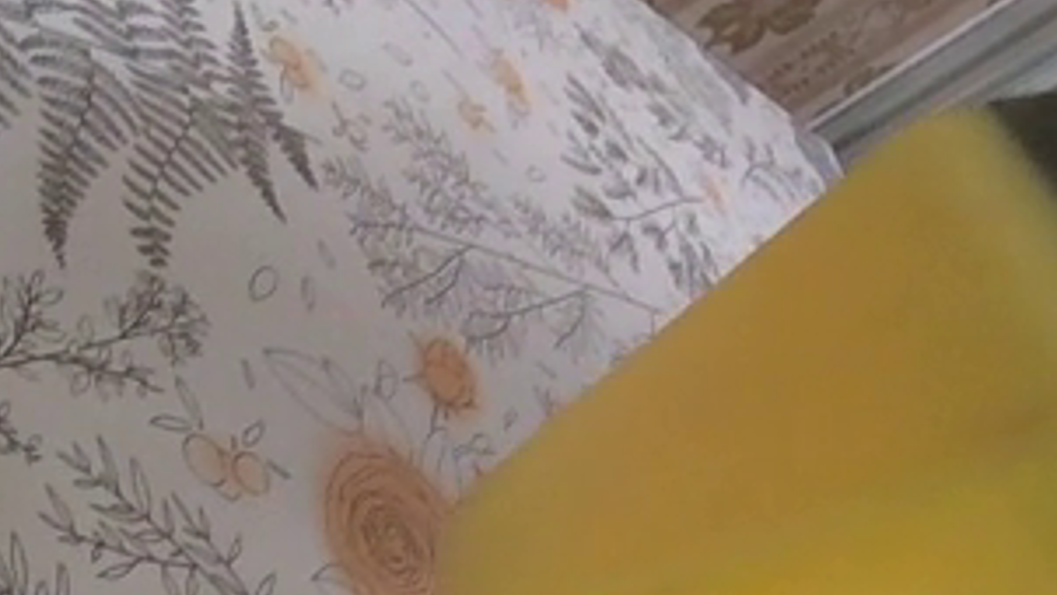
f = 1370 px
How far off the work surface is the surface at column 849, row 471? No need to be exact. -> 13 cm
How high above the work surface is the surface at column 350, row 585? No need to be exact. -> 0 cm
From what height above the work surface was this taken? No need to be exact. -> 15 cm
